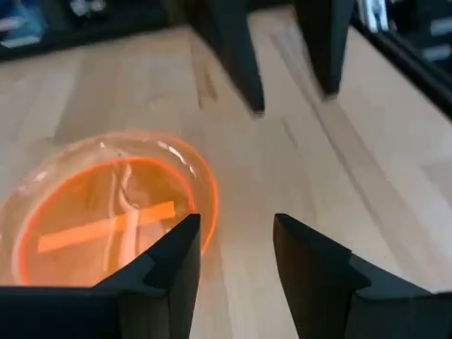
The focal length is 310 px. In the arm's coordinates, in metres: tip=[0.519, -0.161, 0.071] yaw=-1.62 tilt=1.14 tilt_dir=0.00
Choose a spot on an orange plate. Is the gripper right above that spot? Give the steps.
Orange plate: at (101, 221)
Spot straight below the gripper: (244, 305)
Gap right in the picture ≈ -0.093 m
Gap up in the picture ≈ 0.059 m
Picture right, in the arm's axes = (cos(yaw), sin(yaw)) = (cos(-1.62), sin(-1.62)) = (-0.049, -0.999)
Picture up, in the arm's axes = (-sin(yaw), cos(yaw)) = (0.999, -0.049)
Move = gap right × picture right + gap up × picture up = -0.093 × (-0.049, -0.999) + 0.059 × (0.999, -0.049) = (0.063, 0.090) m
New position = tip + move = (0.519, -0.161) + (0.063, 0.090) = (0.582, -0.071) m
Length of the move = √(0.063² + 0.090²) = 0.110 m
Lined up (within 0.02 m)? 0.110 ≥ 0.02, so no
